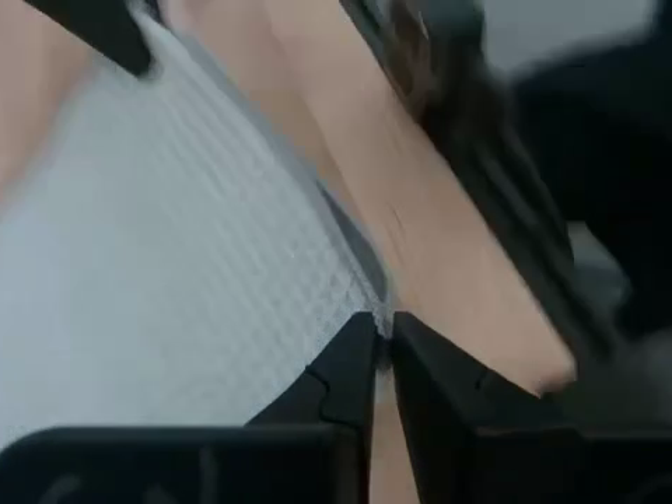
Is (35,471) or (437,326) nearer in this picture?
(35,471)

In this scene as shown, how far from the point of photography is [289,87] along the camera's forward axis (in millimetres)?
242

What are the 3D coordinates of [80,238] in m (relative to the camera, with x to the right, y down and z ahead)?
(-0.113, -0.006, 0.202)

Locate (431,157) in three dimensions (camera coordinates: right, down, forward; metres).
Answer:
(0.043, -0.042, 0.203)

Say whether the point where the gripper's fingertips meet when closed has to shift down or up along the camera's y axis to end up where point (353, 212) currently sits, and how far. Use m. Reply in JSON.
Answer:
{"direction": "up", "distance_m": 0.037}

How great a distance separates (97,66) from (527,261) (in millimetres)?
261

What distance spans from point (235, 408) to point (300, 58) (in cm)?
19.1

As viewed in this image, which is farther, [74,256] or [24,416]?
[74,256]

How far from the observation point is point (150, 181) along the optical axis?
210 millimetres

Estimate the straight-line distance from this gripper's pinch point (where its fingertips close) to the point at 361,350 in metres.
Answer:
0.03

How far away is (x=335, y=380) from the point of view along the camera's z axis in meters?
0.07

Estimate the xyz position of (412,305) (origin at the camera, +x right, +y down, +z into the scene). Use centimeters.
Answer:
(2.8, 2.0, 16.7)

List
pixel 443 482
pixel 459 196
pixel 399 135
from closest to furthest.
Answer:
pixel 443 482
pixel 459 196
pixel 399 135

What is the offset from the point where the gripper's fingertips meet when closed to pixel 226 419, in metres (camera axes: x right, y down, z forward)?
(-0.049, 0.036, 0.043)

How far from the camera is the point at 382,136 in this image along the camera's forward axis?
0.21 meters

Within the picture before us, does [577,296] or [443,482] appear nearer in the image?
[443,482]

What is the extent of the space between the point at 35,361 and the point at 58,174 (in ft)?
0.32

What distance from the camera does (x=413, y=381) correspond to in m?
0.08

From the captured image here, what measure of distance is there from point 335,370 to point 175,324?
0.12 metres

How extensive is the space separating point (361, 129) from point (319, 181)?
0.118 feet

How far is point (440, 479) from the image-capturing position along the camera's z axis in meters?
0.07

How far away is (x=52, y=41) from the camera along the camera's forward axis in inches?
11.74

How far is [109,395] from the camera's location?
16.3 cm

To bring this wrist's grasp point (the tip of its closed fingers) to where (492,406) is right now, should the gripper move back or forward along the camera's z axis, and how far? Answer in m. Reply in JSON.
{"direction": "back", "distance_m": 0.047}

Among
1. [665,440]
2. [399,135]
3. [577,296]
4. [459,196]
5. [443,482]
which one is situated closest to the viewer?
[665,440]

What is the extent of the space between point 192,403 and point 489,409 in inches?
4.83

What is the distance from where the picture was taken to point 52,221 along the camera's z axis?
0.21 metres
